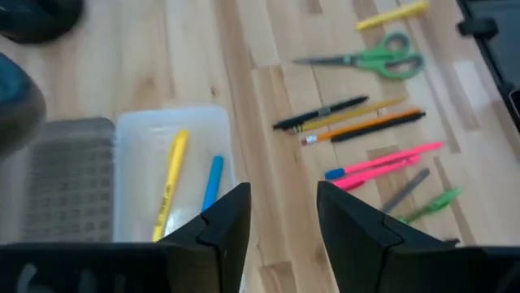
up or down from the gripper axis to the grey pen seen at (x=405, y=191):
Down
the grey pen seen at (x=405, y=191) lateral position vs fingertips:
Right 0.18 meters
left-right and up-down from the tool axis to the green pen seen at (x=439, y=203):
Right 0.22 meters; down 0.13 meters
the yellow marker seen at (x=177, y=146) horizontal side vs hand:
Left
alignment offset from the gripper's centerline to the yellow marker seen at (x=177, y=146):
Left 0.12 meters; down 0.05 meters
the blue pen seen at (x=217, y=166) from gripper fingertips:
0.23 meters
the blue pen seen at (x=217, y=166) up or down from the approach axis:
Down
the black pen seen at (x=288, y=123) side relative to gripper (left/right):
Right
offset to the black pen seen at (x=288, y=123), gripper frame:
Right 0.02 meters; down 0.03 meters; forward 0.25 meters
